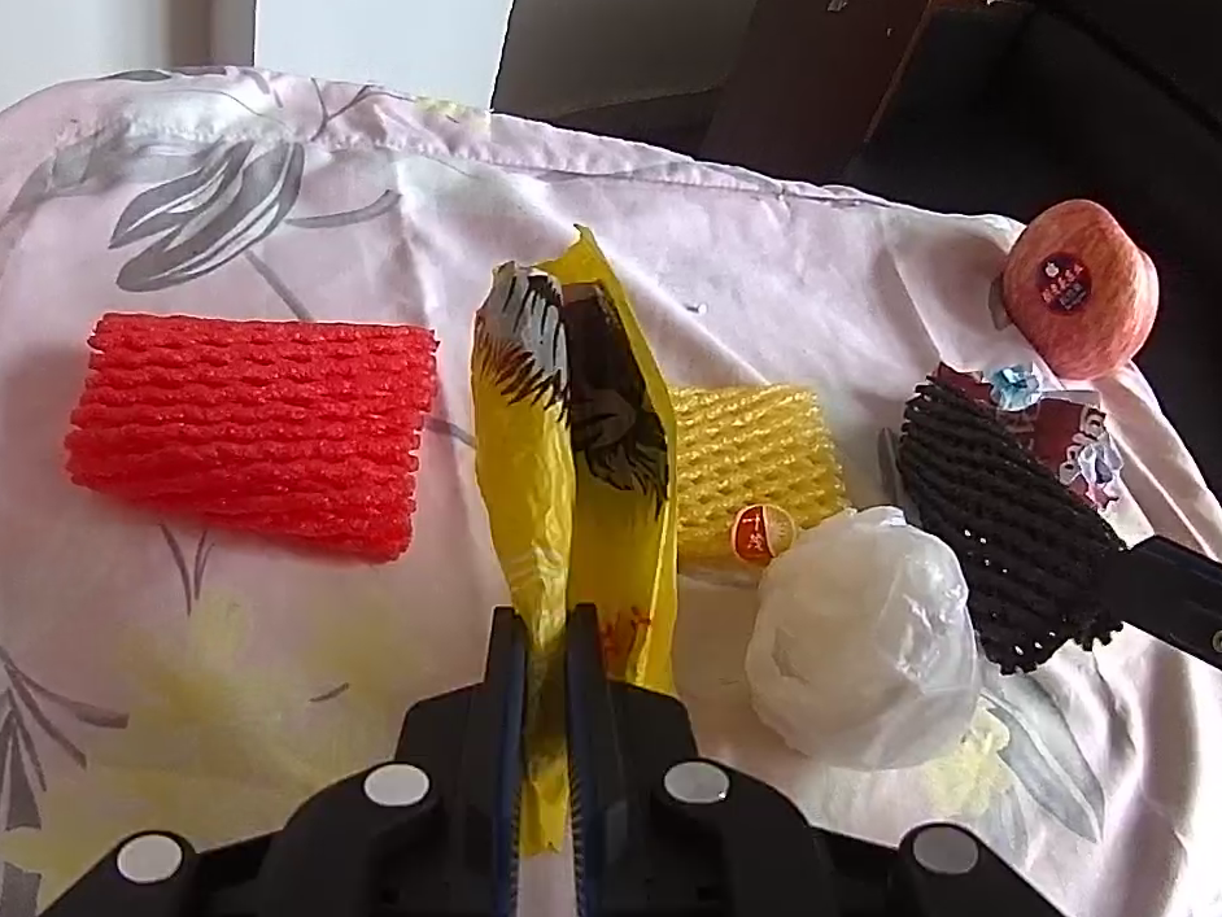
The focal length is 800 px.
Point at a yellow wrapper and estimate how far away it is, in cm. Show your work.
Location: (570, 397)
Opposite edges: (494, 545), (673, 534)
Size in the image = √((673 - 494)² + (545 - 534)²) = 179 px
Real size ≈ 2.9 cm
Distance = focal length × real size / size in the image = 800 × 2.9 / 179 = 13.0 cm
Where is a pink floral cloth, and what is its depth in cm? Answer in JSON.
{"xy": [44, 672], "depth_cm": 14.7}
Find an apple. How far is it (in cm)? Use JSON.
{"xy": [1074, 279], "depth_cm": 28.8}
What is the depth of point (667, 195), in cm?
31.1
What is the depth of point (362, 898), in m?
0.063
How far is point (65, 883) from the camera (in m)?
0.120
